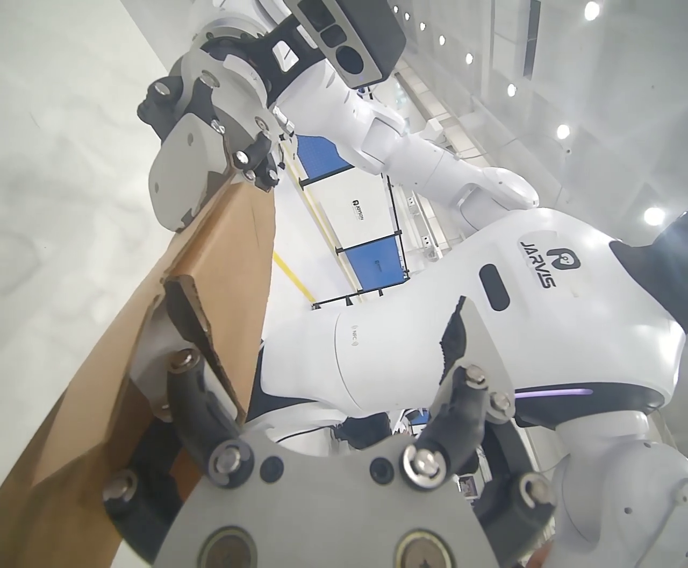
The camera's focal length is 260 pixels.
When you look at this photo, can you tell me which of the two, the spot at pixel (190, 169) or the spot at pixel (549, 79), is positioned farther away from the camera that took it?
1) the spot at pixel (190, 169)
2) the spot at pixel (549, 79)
2

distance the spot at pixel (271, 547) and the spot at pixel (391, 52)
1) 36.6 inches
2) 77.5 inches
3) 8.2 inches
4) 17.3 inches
3

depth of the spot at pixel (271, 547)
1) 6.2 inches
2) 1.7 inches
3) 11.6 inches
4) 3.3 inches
2

